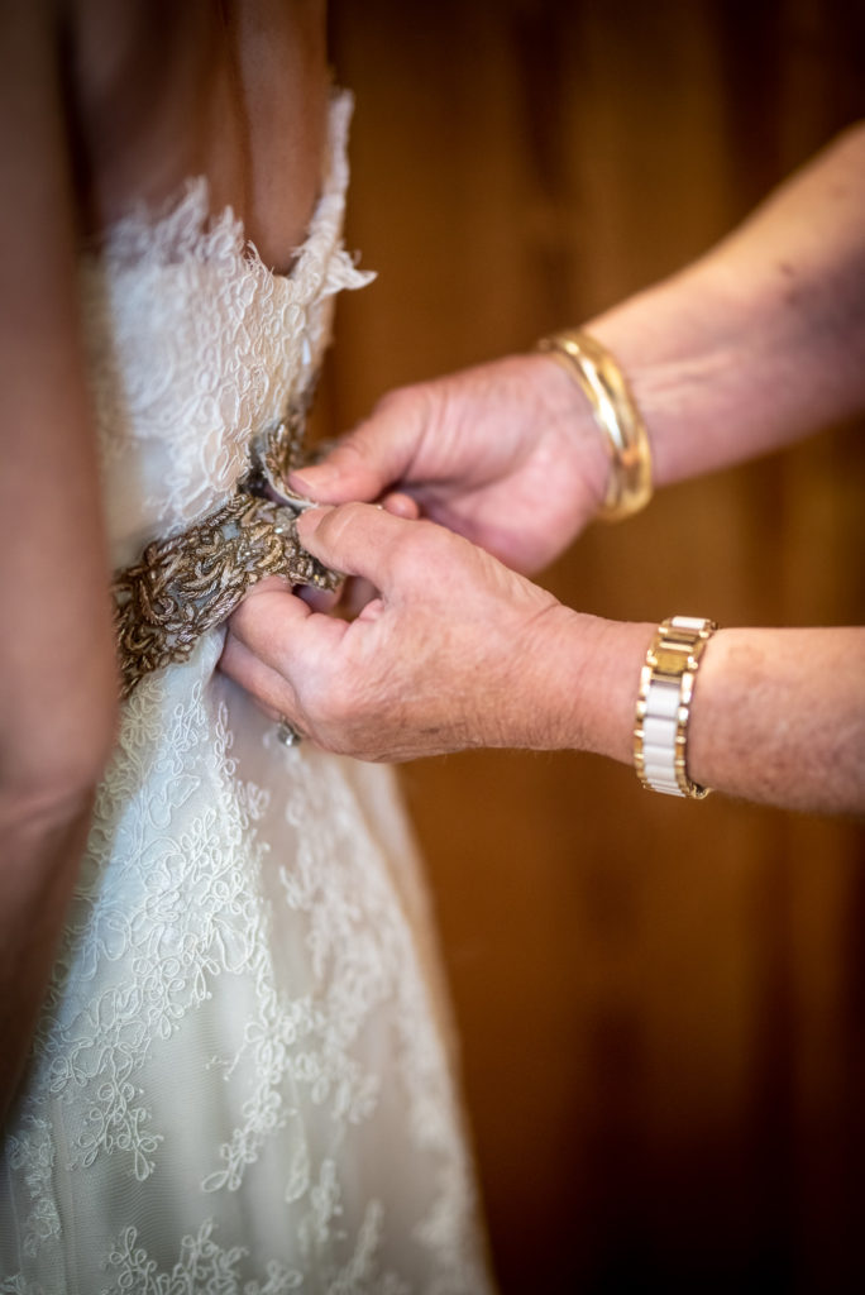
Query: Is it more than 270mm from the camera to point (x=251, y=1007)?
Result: Yes
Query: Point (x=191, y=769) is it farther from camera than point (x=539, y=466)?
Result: No
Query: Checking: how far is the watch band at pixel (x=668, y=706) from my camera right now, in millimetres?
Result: 412mm
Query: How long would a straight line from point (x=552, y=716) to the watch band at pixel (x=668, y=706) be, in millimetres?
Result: 39mm
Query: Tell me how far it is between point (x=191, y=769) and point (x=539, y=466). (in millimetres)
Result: 230mm
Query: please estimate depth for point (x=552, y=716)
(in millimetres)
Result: 430mm
